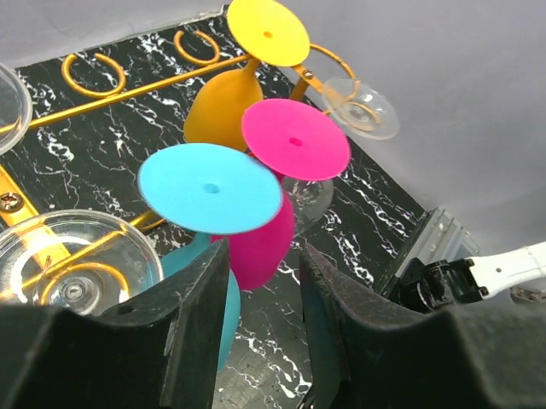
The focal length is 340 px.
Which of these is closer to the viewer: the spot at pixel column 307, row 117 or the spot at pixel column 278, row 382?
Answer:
The spot at pixel column 307, row 117
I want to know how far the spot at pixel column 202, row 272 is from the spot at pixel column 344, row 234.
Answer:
57.0 centimetres
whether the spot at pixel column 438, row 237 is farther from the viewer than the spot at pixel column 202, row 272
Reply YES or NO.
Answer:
YES
